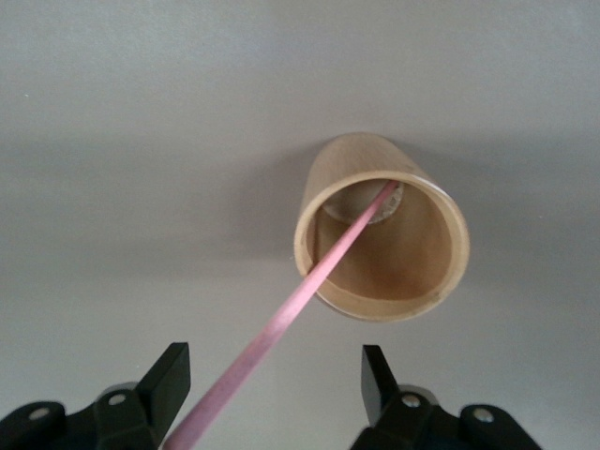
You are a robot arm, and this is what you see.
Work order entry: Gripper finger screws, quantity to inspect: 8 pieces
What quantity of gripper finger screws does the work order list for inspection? 8 pieces
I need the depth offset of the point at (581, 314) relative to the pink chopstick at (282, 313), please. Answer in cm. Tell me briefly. By about 16.8 centimetres.
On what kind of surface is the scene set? The scene is set on a plain, smooth grey surface.
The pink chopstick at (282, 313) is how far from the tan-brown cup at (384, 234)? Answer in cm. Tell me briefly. Close to 13.4 centimetres.
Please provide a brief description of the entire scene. A light brown cylindrical container rests on a plain grey surface, with its open end facing the camera. A long, thin pink stick extends from the bottom of the view into the opening. Two black gripper fingers are visible along the lower edge.
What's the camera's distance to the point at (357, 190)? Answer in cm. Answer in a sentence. It's about 28.6 centimetres away.
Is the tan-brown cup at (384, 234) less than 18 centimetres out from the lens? No
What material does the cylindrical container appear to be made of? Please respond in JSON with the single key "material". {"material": "wood or bamboo"}
